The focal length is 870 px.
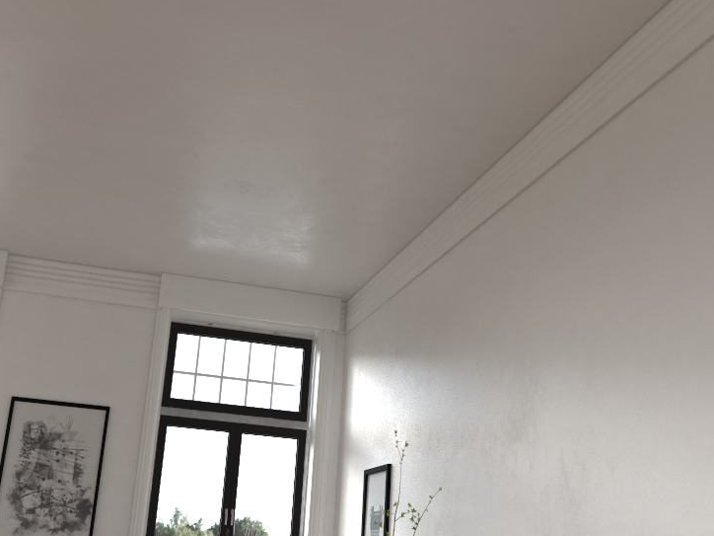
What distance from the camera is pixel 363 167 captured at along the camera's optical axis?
6.02 meters

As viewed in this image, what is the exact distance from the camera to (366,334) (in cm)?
824

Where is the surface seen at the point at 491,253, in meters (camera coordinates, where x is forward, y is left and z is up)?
(5.77, -0.88, 0.09)

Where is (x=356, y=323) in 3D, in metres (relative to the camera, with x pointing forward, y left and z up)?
(8.54, 0.01, -0.54)

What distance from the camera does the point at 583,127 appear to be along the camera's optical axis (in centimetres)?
481

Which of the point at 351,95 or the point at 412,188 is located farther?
the point at 412,188

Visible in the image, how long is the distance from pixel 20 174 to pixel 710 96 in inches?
187

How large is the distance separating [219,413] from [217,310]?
3.39ft

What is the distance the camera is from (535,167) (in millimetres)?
5284

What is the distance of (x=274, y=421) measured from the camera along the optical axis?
8725 mm

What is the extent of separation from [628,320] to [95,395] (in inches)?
214

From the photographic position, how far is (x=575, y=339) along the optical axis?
458cm

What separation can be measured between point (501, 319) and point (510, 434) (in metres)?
0.74

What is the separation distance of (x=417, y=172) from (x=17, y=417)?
4376 millimetres

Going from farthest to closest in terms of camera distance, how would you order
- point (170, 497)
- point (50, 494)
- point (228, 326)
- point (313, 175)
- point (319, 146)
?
point (228, 326), point (170, 497), point (50, 494), point (313, 175), point (319, 146)

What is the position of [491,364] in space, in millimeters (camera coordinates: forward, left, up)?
(5505, -840, -606)

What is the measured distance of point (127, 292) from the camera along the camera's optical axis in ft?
27.4

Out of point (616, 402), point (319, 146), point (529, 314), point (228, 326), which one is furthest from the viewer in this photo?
point (228, 326)

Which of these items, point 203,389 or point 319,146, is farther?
point 203,389

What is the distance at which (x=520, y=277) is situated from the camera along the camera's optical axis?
5309 millimetres

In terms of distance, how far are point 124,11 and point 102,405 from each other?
4572mm

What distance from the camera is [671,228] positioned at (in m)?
3.95

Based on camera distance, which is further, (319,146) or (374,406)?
(374,406)
